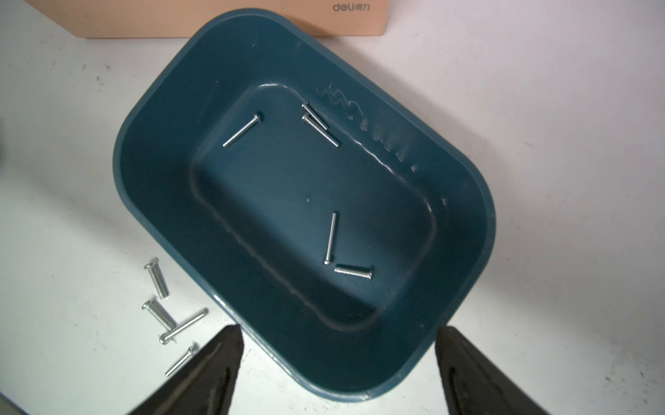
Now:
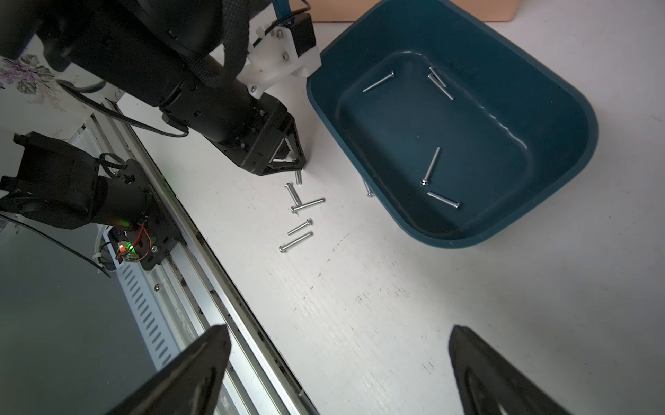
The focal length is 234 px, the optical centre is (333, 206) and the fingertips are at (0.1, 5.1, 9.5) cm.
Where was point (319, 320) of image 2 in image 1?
out of view
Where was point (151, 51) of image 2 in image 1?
out of view
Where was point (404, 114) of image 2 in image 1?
[285, 172]
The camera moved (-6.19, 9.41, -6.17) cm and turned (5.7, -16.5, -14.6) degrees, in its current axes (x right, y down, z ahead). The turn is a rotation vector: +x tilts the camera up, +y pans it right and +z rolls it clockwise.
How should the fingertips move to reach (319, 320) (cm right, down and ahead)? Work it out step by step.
Match in image 1: out of view, so can't triangulate
Depth by eye ~ 25.8 cm
Right of the camera ~ -1.5 cm
Down from the camera ~ 11.8 cm
From the fingertips = (right, down, depth) - fingertips = (-1.5, 11.8, 25.8) - (0.1, 5.1, 9.5) = (-1.6, 6.7, 16.3) cm
Is that point where the fingertips would close? no
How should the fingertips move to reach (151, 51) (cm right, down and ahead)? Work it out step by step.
Match in image 1: out of view, so can't triangulate
Depth by eye ~ 14.8 cm
Right of the camera ~ -11.6 cm
Down from the camera ~ -9.2 cm
From the fingertips = (right, down, depth) - fingertips = (-11.6, -9.2, 14.8) - (0.1, 5.1, 9.5) = (-11.7, -14.3, 5.3) cm
Is that point where the fingertips would close? no
